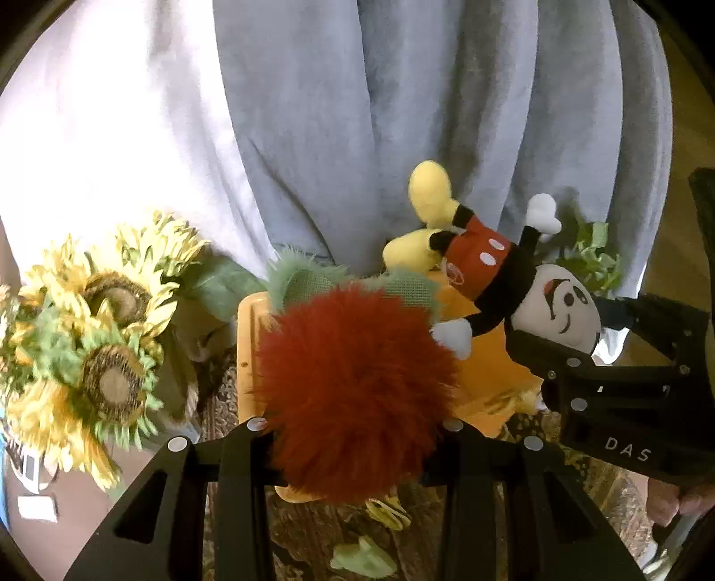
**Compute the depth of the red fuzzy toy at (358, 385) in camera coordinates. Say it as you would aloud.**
seven centimetres

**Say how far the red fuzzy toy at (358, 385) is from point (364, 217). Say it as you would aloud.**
twenty-five centimetres

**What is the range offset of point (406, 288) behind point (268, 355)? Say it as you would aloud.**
three centimetres

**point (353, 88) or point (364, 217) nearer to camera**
point (353, 88)

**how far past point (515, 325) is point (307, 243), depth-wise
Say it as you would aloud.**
twenty-seven centimetres

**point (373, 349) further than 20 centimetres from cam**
no

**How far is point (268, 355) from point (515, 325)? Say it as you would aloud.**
twelve centimetres

